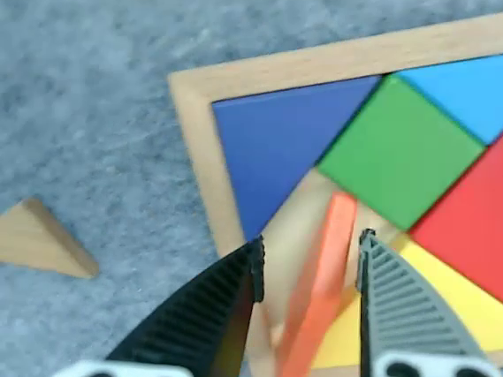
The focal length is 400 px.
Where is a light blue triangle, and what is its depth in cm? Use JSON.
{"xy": [483, 92], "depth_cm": 11.1}
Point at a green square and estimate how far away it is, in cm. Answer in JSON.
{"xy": [401, 152], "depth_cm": 11.7}
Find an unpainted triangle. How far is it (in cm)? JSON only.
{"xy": [36, 242], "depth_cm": 13.3}
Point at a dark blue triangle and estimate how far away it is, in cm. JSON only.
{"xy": [276, 133], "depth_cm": 11.7}
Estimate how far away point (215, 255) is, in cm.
14.3
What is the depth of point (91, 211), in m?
0.138
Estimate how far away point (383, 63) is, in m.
0.110
